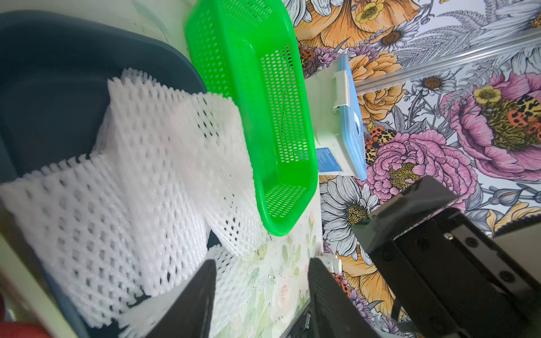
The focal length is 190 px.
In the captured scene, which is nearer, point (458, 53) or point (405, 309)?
point (405, 309)

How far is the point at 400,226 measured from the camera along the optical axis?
136 millimetres

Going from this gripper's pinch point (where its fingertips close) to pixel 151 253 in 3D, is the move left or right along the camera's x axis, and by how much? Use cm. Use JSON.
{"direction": "left", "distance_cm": 7.7}

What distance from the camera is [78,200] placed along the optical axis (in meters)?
0.11

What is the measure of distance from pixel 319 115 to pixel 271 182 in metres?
0.19

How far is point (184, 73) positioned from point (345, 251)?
84.0cm

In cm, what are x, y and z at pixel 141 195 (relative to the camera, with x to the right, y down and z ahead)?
(-8.2, 2.0, 12.7)

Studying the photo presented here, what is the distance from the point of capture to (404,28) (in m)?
0.55

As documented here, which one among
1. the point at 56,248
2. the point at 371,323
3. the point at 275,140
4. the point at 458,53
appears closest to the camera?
the point at 56,248

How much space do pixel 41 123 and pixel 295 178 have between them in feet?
1.31

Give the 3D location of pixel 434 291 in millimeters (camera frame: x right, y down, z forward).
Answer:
(108, 76, 120)

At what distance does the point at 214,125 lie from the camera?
0.457ft

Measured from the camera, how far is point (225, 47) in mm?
217

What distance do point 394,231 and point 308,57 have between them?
2.153 ft

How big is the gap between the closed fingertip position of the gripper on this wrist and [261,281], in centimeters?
33.9

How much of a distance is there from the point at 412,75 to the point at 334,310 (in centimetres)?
91.8

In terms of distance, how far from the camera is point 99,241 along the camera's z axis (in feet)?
0.36

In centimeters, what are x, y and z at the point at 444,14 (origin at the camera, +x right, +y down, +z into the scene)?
(48.8, -37.8, 51.2)

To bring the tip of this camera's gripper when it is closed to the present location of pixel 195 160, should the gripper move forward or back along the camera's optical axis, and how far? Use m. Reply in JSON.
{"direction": "forward", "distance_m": 0.039}

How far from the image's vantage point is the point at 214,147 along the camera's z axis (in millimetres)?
140

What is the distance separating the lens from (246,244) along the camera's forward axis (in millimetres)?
181

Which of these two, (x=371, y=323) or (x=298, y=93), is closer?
(x=298, y=93)

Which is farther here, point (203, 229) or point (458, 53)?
point (458, 53)

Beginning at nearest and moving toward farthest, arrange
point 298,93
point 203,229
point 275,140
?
point 203,229
point 298,93
point 275,140

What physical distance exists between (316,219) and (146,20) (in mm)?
695

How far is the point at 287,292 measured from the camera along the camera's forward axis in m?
0.47

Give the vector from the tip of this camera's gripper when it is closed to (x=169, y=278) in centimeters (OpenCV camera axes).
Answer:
(-7.1, 3.0, 4.5)
